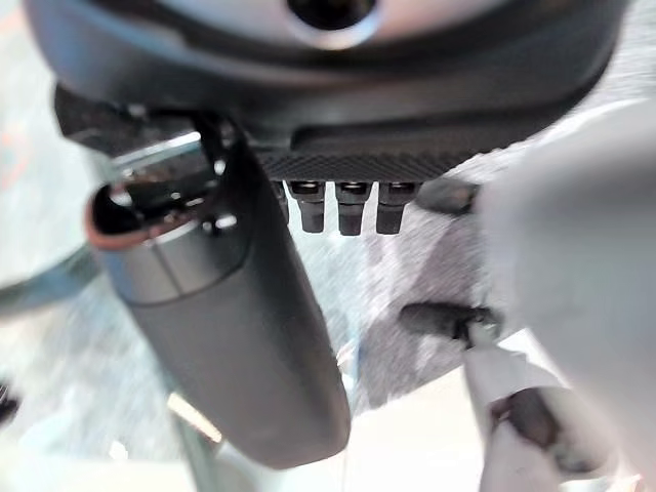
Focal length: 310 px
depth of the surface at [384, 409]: 70.7cm
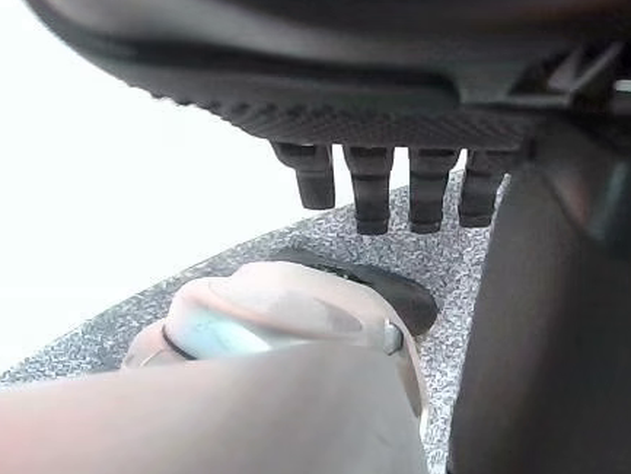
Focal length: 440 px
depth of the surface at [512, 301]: 9.2cm
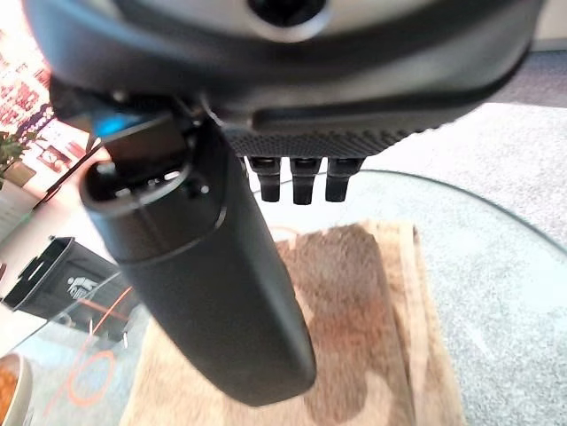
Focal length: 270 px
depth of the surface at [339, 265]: 12.6cm
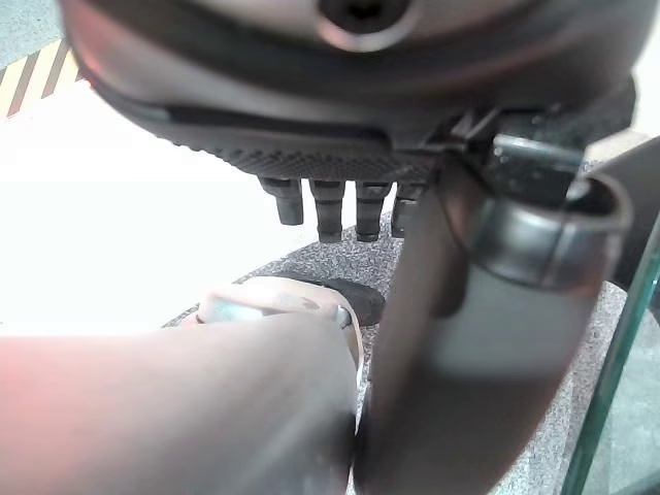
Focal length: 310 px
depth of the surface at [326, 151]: 6.4cm
